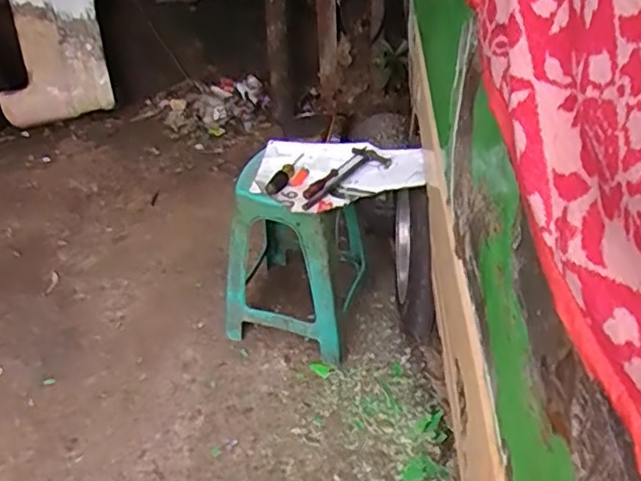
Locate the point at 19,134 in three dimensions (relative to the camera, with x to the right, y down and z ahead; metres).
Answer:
(-1.154, -0.406, 2.452)

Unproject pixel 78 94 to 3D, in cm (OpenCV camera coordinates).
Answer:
(-94.4, -57.2, 249.9)

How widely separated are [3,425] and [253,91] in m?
1.50

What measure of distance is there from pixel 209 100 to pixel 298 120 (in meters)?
0.39

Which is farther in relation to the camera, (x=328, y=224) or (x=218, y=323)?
(x=218, y=323)

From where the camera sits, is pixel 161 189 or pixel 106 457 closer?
pixel 106 457

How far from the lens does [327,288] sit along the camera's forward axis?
152.7 centimetres

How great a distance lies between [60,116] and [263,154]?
135.1 cm

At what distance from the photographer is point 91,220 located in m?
2.19

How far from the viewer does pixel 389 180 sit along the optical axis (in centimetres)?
145.1

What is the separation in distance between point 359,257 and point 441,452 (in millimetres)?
554

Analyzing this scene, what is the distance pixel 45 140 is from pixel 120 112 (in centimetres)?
31.2

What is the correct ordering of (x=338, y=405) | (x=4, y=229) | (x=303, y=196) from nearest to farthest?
(x=303, y=196), (x=338, y=405), (x=4, y=229)

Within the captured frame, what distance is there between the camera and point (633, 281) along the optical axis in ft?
1.43

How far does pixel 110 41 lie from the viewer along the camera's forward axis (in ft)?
8.33

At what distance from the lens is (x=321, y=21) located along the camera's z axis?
2.38 meters

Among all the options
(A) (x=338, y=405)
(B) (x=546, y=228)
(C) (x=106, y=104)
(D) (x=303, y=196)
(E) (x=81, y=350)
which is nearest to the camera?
(B) (x=546, y=228)

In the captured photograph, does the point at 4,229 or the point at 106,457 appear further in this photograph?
the point at 4,229

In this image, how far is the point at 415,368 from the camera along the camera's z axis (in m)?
1.61

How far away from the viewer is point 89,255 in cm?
192.0

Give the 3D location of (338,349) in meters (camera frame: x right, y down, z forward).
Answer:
(0.044, 0.273, 1.608)

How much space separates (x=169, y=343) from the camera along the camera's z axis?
1707 mm

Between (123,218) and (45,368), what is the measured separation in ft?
2.31
